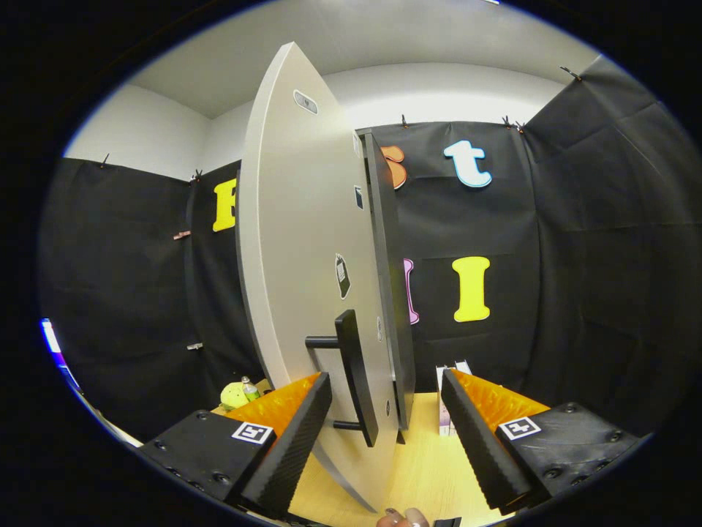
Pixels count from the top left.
| distance camera to the spot at pixel x=455, y=256 | 94.0 centimetres |
| measured distance the spot at pixel x=442, y=449 to the spot at pixel x=523, y=298 | 79.4 centimetres |
| measured depth of the spot at pixel x=513, y=258 | 87.0 centimetres |
| the spot at pixel x=559, y=176 distance to camera | 66.7 centimetres |
| the spot at pixel x=523, y=298 depth | 85.0 centimetres |
